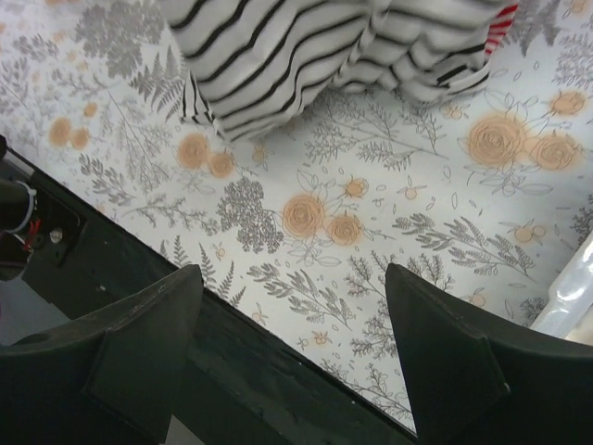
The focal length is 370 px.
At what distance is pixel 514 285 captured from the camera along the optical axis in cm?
27.2

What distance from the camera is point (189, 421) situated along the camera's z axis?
35.1cm

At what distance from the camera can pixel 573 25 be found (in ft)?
0.924

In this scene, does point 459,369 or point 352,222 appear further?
point 352,222

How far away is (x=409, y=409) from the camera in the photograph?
0.286 meters

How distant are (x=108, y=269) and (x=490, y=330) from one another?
0.421 meters

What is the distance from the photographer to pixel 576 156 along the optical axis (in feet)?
0.884

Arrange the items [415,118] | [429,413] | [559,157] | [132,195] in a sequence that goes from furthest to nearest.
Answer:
[132,195] > [415,118] > [559,157] > [429,413]

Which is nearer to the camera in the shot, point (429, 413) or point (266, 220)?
point (429, 413)

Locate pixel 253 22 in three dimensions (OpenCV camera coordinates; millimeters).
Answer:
(-25, -119, 212)

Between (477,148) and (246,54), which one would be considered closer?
(246,54)

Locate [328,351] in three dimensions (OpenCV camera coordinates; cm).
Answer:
(2.7, 10.8, 31.4)

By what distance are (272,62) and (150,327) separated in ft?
0.631

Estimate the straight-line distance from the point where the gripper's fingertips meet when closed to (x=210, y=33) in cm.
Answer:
14.7

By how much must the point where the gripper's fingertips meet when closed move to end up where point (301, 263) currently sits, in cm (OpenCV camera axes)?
(0.6, 1.5, 18.4)

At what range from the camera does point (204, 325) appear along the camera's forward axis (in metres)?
0.360

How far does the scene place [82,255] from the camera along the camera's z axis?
0.430 metres

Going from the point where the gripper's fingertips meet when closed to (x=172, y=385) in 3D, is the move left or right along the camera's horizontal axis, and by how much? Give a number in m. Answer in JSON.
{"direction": "left", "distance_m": 0.038}

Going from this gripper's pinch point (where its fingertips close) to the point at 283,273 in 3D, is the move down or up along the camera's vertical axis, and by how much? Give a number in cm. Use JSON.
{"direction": "down", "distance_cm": 2.5}

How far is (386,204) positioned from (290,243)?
94mm

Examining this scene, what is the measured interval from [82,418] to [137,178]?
1.264 ft

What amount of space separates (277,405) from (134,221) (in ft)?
0.814

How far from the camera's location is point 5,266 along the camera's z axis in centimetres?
46.9

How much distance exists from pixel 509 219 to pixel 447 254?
53 mm

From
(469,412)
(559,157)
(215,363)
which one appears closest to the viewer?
(469,412)

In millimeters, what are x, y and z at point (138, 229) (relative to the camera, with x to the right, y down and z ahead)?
(-176, 3, 404)

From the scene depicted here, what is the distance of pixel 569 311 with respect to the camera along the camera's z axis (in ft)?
0.565
